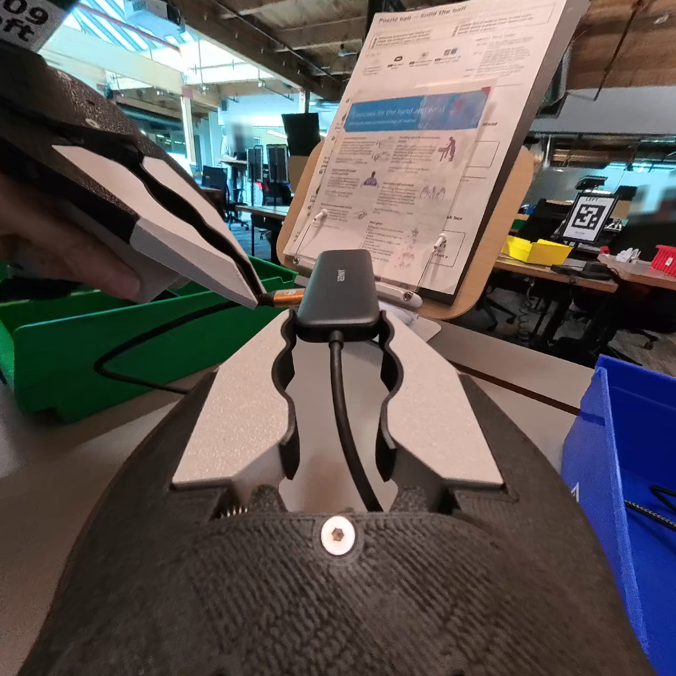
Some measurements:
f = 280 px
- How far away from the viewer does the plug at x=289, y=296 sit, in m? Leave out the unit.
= 0.161
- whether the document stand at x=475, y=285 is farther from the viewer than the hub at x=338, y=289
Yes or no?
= Yes.
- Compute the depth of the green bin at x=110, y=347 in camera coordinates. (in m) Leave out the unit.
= 0.254
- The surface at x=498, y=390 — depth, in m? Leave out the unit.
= 0.383
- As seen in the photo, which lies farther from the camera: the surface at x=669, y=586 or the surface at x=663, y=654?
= surface at x=669, y=586
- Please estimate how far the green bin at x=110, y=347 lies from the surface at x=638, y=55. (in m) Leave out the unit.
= 7.448
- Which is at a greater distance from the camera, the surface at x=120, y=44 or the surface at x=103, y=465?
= surface at x=120, y=44
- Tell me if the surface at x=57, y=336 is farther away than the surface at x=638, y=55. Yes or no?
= No.
